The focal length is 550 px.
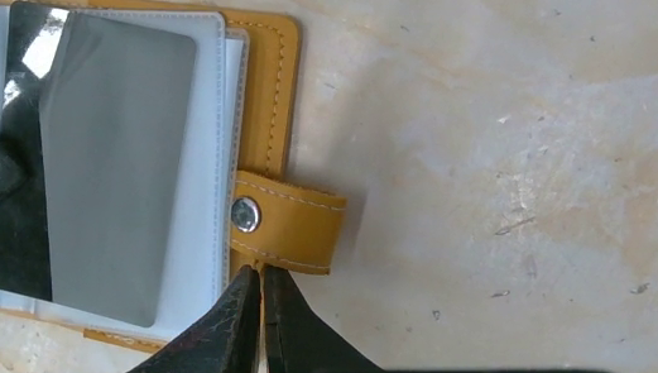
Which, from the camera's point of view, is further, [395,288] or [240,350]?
[395,288]

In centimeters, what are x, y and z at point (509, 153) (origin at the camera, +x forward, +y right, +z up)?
(14.0, 4.4, 0.8)

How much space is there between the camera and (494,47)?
0.440 feet

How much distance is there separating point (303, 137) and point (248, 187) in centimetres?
2.0

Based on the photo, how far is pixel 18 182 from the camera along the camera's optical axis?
0.150m

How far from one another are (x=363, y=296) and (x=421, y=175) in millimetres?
38

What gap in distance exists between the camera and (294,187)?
0.143 metres

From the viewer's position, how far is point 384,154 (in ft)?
0.474

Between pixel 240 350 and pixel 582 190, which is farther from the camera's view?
pixel 582 190

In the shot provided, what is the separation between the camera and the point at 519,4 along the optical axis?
5.16 inches

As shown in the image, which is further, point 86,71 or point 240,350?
point 86,71

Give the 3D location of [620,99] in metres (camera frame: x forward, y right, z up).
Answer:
(0.133, 0.067, 0.020)

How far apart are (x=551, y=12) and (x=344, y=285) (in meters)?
0.086

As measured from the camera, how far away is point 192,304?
0.512 feet

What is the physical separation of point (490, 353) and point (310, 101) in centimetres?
8.5

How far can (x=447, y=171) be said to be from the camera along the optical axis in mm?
143

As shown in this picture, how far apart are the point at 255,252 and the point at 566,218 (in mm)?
80

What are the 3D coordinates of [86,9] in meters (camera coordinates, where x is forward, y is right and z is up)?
(0.143, -0.066, 0.048)

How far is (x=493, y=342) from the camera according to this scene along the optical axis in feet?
0.503

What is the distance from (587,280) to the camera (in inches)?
5.72

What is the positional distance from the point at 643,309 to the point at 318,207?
0.284 feet
